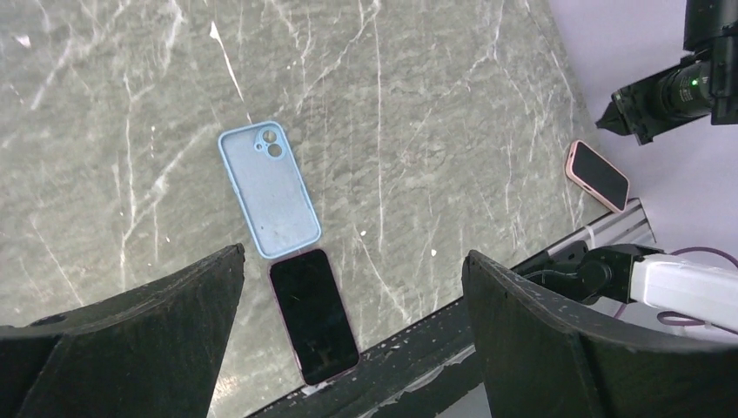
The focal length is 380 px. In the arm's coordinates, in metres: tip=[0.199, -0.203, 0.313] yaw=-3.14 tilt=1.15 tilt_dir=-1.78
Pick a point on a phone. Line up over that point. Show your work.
Phone: pixel (303, 283)
Going straight down, the gripper lands at: (249, 277)
Error right in the image ~ 0.060 m
Error up in the image ~ -0.005 m
Image right, in the arm's axes = (cos(yaw), sin(yaw)) = (cos(-3.14), sin(-3.14)) = (-1.000, -0.002)
Image up, in the arm's axes = (-sin(yaw), cos(yaw)) = (0.002, -1.000)
Move = error right * image right + error up * image up = 0.060 * (-1.000, -0.002) + (-0.005) * (0.002, -1.000) = (-0.060, 0.005) m
Goal = tip + move = (0.199, -0.203) + (-0.060, 0.005) = (0.139, -0.198) m
Length of the move = sqrt((-0.060)**2 + 0.005**2) = 0.060 m
Lined up before moving (within 0.02 m)? 0.060 >= 0.02, so no
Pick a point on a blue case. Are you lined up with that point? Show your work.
Blue case: pixel (262, 170)
Going straight down, the gripper lands at: (249, 277)
Error right in the image ~ 0.004 m
Error up in the image ~ 0.122 m
Image right, in the arm's axes = (cos(yaw), sin(yaw)) = (cos(-3.14), sin(-3.14)) = (-1.000, -0.002)
Image up, in the arm's axes = (-sin(yaw), cos(yaw)) = (0.002, -1.000)
Move = error right * image right + error up * image up = 0.004 * (-1.000, -0.002) + 0.122 * (0.002, -1.000) = (-0.004, -0.122) m
Goal = tip + move = (0.199, -0.203) + (-0.004, -0.122) = (0.195, -0.325) m
Length of the move = sqrt((-0.004)**2 + (-0.122)**2) = 0.122 m
Lined up (within 0.02 m)? 0.122 >= 0.02, so no
